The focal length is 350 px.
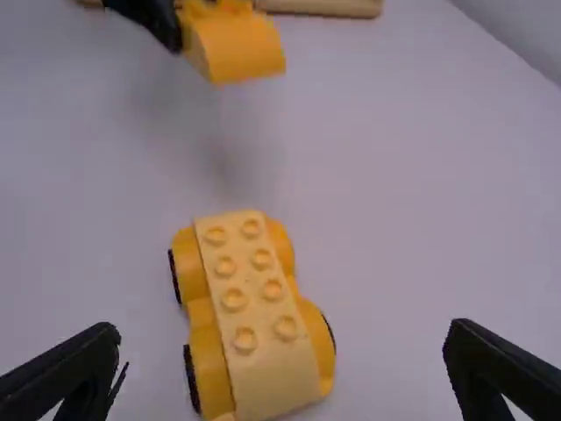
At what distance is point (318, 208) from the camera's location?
0.748 ft

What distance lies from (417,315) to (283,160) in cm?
13.5

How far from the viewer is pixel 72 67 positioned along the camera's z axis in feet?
0.946

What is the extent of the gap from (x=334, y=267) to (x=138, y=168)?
14.3 centimetres

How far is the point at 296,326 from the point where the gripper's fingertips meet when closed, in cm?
3.9

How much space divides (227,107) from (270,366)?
0.217 m

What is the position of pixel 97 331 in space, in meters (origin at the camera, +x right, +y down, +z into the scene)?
(-0.046, 0.030, 0.086)

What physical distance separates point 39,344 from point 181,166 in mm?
129

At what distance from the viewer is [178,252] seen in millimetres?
156

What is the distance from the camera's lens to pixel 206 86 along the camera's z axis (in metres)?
0.298

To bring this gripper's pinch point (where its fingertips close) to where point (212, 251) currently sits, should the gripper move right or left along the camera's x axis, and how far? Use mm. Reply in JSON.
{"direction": "left", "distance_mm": 31}

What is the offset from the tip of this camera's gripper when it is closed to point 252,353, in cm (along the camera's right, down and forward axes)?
(-1.2, 1.6, 3.1)

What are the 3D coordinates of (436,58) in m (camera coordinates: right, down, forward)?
(0.183, -0.184, 0.401)

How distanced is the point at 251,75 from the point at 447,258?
16.3 centimetres

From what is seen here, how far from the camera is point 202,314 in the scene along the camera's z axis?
147 millimetres

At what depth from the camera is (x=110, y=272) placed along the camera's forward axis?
0.180 metres

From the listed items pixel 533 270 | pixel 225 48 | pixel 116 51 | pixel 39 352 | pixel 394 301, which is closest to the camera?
pixel 225 48

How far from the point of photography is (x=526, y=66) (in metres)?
0.423

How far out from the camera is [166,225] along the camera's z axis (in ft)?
0.664

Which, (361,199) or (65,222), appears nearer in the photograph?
(65,222)

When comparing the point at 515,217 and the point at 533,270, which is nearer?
the point at 533,270

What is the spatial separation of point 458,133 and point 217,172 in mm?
219

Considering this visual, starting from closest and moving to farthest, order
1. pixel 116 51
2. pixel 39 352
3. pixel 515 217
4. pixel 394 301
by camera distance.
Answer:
pixel 39 352 → pixel 394 301 → pixel 515 217 → pixel 116 51

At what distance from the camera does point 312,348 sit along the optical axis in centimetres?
13.3

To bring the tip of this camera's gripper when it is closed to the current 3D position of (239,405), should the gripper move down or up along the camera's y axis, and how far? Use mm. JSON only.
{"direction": "down", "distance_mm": 35}

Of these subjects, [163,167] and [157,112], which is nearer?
[163,167]

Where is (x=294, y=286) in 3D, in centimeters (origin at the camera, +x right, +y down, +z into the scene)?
(0.6, 3.4, 16.2)
